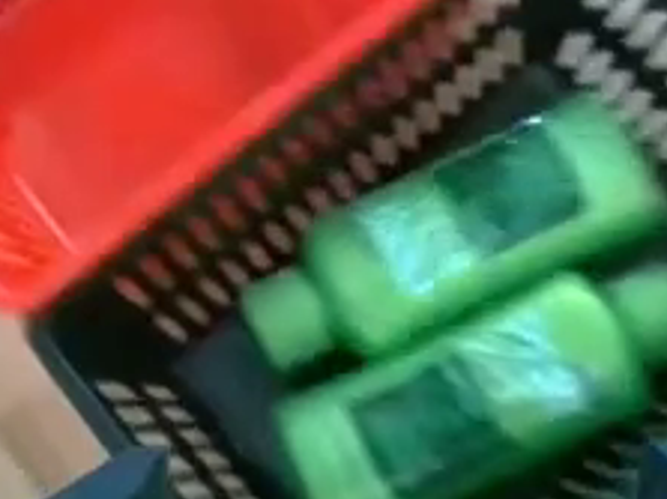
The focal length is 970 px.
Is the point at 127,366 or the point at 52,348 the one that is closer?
the point at 52,348

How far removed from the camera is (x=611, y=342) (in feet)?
0.709

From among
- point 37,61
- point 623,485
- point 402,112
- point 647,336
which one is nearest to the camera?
point 623,485

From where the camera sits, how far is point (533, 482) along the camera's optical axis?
0.746 feet

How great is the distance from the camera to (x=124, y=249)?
20.3 cm

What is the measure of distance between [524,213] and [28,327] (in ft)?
0.366

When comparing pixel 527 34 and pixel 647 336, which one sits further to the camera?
pixel 527 34

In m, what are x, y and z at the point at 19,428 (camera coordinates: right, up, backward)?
(-0.081, -0.046, -0.249)

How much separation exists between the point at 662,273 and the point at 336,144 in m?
0.081

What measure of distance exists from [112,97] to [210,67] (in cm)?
2.8

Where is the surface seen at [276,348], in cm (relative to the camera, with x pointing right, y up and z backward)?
(-1.3, -2.3, -22.3)

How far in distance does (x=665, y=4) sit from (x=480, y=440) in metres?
0.102

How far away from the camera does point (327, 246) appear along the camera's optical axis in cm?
22.7

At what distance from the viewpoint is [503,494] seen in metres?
0.229

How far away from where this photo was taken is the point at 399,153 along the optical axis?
251 millimetres

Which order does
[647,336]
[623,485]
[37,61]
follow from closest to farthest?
[623,485]
[647,336]
[37,61]

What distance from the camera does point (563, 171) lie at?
22.6 cm

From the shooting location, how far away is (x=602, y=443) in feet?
0.730

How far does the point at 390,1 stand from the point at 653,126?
0.243 feet

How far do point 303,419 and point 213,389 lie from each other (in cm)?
3.5

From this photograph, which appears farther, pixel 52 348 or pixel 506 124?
pixel 506 124

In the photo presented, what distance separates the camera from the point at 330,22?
271 millimetres

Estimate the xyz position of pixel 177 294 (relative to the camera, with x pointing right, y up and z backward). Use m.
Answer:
(-0.036, -0.011, -0.229)
